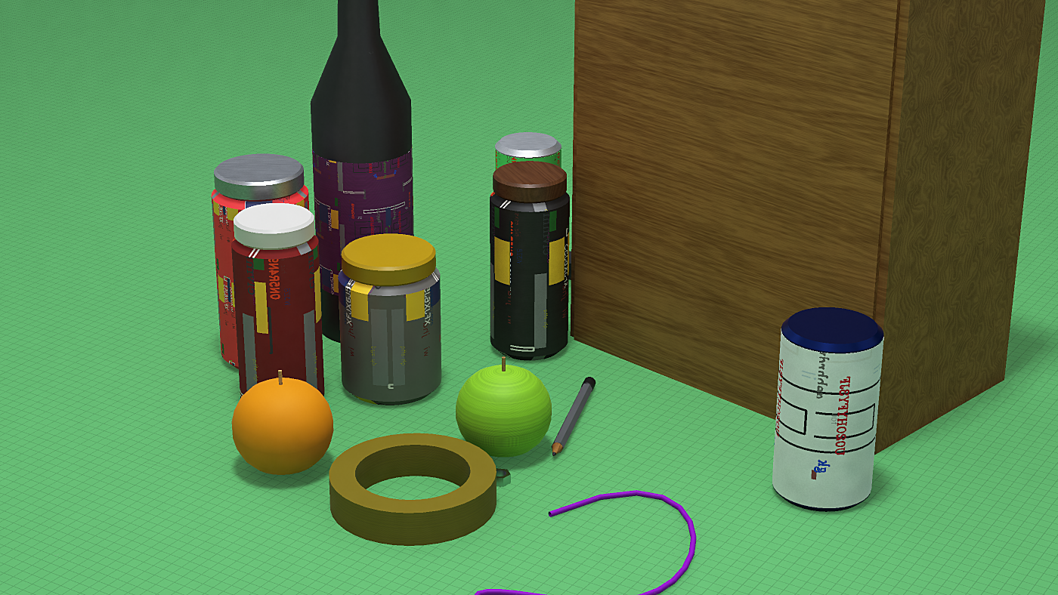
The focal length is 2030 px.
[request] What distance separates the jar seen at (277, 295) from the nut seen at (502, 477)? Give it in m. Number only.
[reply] 0.21
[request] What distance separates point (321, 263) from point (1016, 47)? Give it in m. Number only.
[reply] 0.54
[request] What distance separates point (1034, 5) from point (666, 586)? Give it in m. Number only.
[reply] 0.49
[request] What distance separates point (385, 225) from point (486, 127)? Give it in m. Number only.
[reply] 0.54
